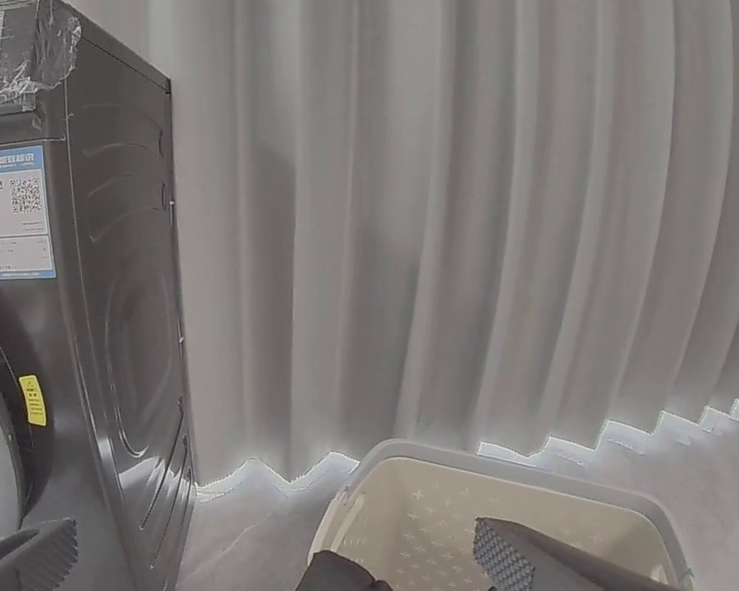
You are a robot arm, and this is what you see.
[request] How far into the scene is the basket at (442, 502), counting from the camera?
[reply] Approx. 55.0 centimeters.
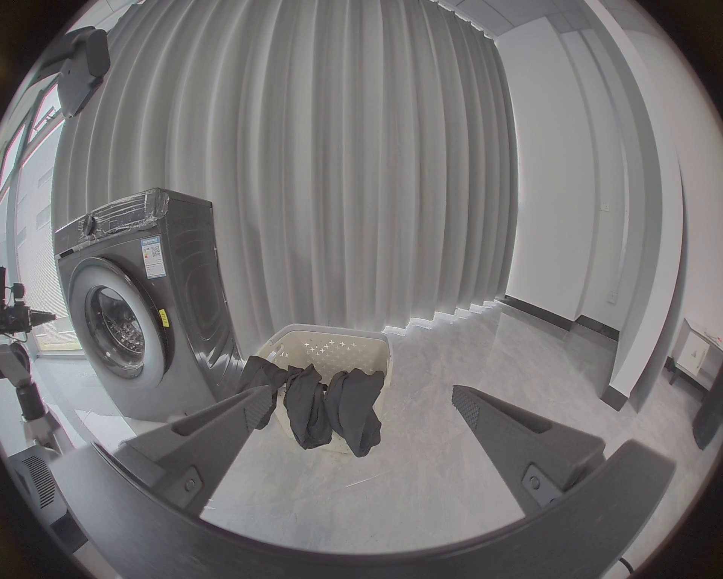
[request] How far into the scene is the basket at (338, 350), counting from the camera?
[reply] Approx. 68.1 centimeters.
